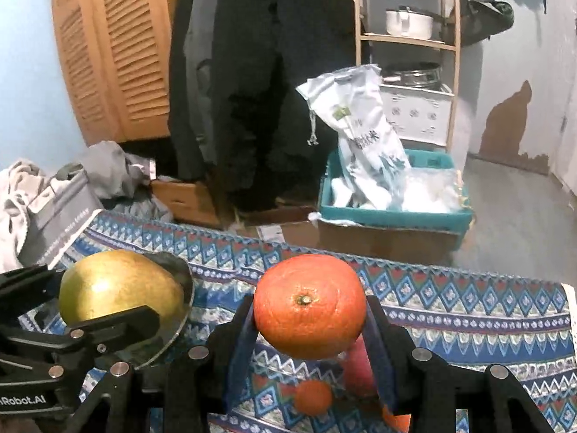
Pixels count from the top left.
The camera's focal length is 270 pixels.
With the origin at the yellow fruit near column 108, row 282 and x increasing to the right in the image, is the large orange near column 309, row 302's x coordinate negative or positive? positive
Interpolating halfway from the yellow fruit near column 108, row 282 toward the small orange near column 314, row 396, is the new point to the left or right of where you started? right
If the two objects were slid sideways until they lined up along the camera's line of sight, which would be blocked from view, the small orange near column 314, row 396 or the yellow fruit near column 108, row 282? the small orange
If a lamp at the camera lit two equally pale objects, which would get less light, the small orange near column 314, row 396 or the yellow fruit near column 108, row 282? the small orange
